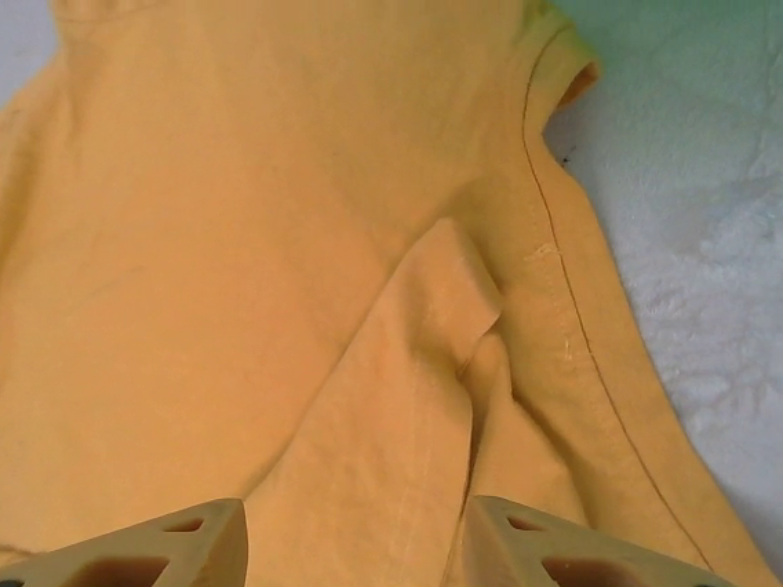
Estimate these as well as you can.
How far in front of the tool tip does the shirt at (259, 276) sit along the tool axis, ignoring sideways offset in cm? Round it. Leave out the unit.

17

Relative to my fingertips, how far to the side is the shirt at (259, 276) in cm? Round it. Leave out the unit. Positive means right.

-5

